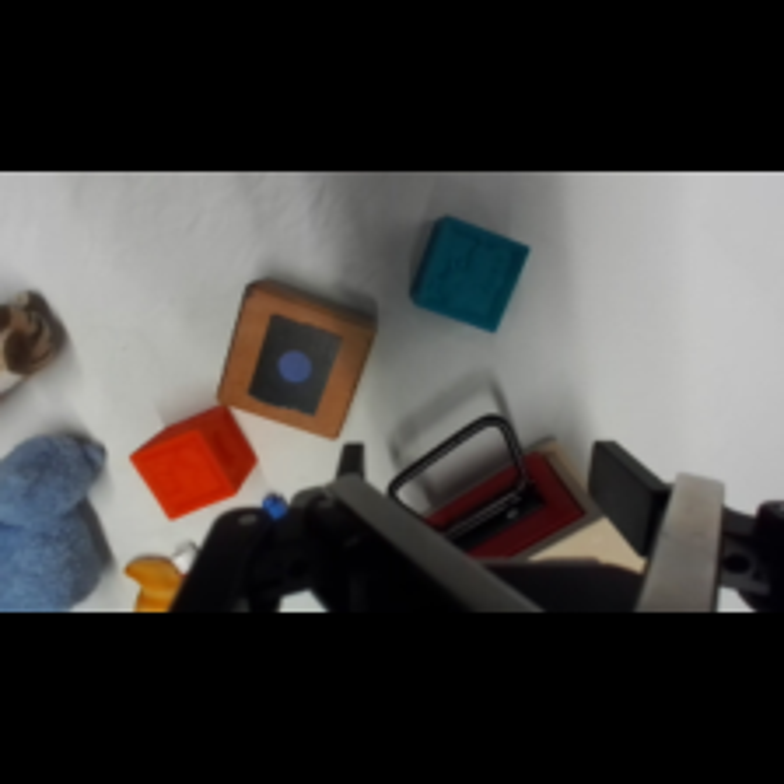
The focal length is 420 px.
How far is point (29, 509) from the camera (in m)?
0.29
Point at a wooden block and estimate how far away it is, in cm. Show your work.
Position in the image: (299, 362)
Edges: (235, 338), (357, 379)
Size in pixels = sqrt((357 - 235)**2 + (379 - 338)**2) = 129 px
Physical size ~ 8.5 cm
Depth = focal length * physical size / size in pixels = 420 * 8.5 / 129 = 27.7 cm
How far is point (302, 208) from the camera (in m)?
0.29
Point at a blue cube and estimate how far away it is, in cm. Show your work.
Position in the image: (470, 274)
Edges: (423, 257), (512, 290)
Size in pixels = sqrt((512 - 423)**2 + (290 - 257)**2) = 95 px
Physical size ~ 5.8 cm
Depth = focal length * physical size / size in pixels = 420 * 5.8 / 95 = 25.6 cm
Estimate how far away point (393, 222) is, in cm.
29.4
